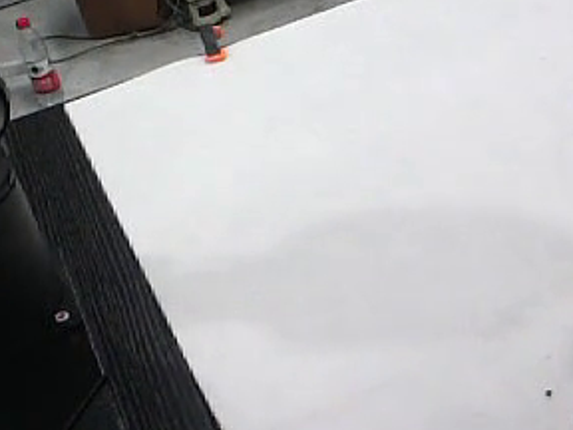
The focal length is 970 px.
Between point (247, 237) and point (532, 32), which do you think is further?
point (532, 32)

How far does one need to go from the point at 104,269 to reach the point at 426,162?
0.733 ft

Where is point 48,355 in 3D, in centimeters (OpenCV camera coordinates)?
(-13.2, 7.8, 55.0)

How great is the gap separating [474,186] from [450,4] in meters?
0.274

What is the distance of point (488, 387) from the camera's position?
49.3 cm

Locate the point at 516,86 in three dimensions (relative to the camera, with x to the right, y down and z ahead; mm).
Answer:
(167, -94, 721)

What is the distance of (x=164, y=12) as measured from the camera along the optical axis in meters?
2.759

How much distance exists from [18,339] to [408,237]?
0.234 meters

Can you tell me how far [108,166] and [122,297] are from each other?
0.562ft

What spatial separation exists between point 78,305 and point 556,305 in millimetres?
272

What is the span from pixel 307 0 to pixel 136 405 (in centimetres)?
233.9

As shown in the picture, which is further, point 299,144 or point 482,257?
point 299,144

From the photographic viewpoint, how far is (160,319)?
22.43 inches

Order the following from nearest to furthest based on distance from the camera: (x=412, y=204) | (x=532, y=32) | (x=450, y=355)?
(x=450, y=355)
(x=412, y=204)
(x=532, y=32)

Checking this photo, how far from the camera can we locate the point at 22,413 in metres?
0.517

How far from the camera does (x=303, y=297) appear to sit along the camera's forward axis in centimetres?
57.1

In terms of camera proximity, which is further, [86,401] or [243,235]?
[243,235]

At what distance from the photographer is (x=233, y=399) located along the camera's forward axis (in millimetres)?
515

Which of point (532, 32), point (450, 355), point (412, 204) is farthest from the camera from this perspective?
point (532, 32)

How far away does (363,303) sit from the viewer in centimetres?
55.9

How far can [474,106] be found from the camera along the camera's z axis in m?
0.708

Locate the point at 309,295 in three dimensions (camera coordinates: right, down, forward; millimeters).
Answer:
(13, 46, 572)

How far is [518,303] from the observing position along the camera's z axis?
53.7 centimetres
